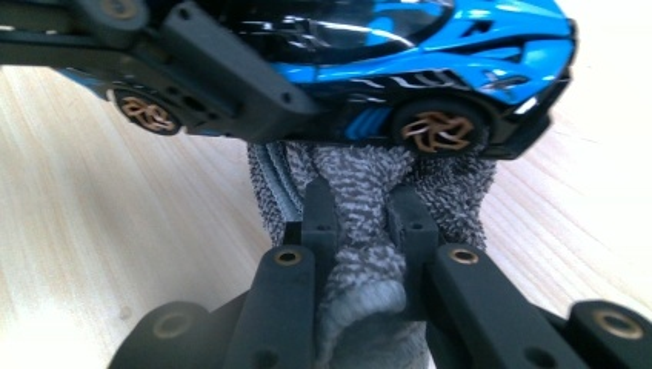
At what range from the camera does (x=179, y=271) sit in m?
0.17

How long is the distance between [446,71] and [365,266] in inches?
1.90

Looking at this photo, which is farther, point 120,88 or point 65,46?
point 120,88

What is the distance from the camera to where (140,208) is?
18.5 cm

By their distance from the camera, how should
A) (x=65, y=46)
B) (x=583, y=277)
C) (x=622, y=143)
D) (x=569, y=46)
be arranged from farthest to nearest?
1. (x=622, y=143)
2. (x=583, y=277)
3. (x=569, y=46)
4. (x=65, y=46)

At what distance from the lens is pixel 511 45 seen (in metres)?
0.08

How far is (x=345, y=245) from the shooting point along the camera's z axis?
0.08 m

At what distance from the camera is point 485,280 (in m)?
0.06

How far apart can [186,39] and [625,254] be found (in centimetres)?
21.1

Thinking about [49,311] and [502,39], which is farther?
[49,311]

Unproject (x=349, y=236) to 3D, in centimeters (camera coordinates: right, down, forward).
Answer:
(0.6, 1.3, 8.1)

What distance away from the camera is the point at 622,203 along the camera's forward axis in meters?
0.17

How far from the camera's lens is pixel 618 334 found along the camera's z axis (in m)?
0.05

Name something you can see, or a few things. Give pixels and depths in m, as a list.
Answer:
- bunched grey knitted cloth [369, 185]: 0.086 m
- bronze-spoked wheel [437, 129]: 0.085 m

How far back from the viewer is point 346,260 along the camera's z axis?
2.94 inches

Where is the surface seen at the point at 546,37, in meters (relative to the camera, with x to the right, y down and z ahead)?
(0.055, -0.036, 0.083)

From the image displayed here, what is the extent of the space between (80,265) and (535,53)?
0.21 metres

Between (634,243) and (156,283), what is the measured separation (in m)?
0.24
